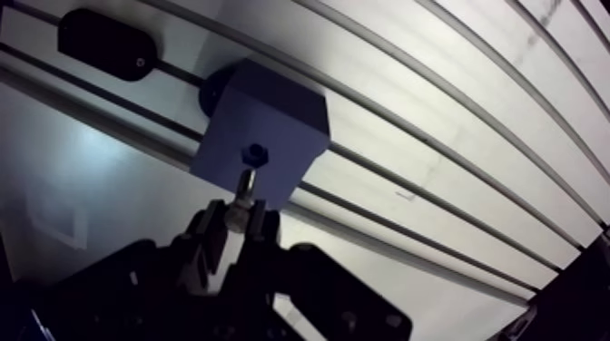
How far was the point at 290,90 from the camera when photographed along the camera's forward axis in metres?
0.253

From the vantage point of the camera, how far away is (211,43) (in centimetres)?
25.7

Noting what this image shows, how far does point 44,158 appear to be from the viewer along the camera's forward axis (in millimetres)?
305

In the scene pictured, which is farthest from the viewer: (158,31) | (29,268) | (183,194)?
(29,268)

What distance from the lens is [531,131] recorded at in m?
0.289

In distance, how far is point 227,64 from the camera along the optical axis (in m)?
0.267

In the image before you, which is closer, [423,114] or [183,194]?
[423,114]

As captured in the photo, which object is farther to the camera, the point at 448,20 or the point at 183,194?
the point at 183,194

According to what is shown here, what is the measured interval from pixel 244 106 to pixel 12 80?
27.5cm

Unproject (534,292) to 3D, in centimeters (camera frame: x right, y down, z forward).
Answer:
(37.1, 18.0, 44.2)

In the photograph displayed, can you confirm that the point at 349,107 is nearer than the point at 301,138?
No

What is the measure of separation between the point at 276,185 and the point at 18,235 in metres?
0.426

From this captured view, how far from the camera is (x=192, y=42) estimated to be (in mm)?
256

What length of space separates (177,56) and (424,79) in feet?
0.675

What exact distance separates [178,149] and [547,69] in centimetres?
35.9

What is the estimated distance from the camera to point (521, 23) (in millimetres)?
231

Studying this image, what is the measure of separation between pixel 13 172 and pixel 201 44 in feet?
0.972

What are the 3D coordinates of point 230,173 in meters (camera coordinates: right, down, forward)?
(-0.050, -0.004, 0.243)

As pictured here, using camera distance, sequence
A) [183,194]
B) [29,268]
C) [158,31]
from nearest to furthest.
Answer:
1. [158,31]
2. [183,194]
3. [29,268]

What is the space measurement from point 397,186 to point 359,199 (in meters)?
0.039

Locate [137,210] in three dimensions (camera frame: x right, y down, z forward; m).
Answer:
(-0.175, 0.033, 0.342)

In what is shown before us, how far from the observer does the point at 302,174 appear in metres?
0.242

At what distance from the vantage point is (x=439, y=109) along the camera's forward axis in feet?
0.930
